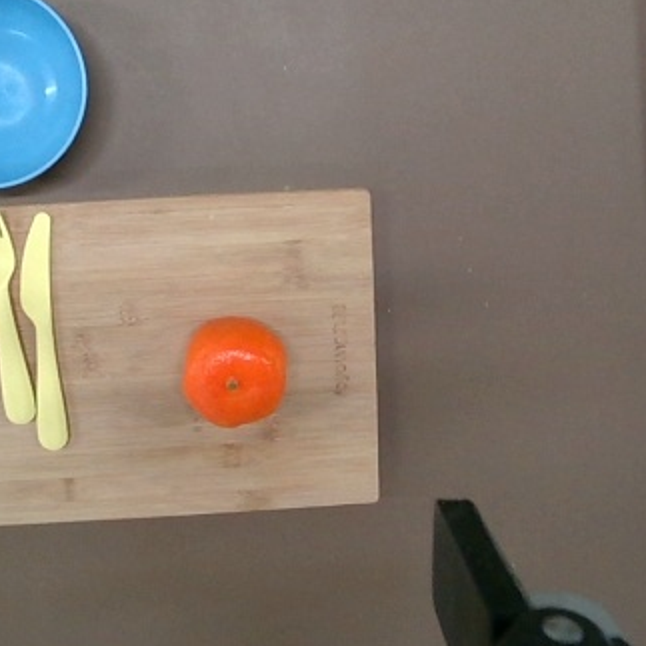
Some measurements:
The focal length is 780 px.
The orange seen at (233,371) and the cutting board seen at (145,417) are 4 inches apart.
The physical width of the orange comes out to 3 inches.
